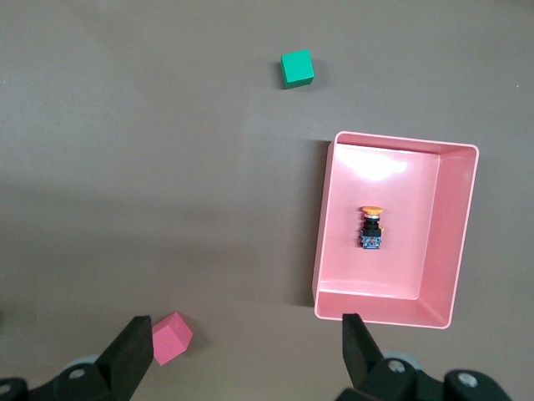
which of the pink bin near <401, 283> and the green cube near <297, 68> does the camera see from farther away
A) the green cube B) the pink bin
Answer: B
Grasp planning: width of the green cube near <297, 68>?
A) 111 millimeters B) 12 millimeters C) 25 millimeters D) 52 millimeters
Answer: D
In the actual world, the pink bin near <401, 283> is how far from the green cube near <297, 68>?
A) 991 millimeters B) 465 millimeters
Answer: B
